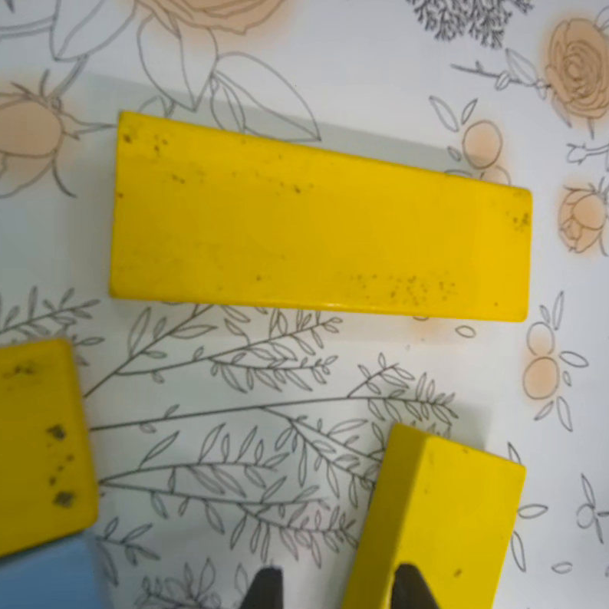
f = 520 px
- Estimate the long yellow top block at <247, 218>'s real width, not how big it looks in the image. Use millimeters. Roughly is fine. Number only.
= 29
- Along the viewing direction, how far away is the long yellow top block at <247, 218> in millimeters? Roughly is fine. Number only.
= 94
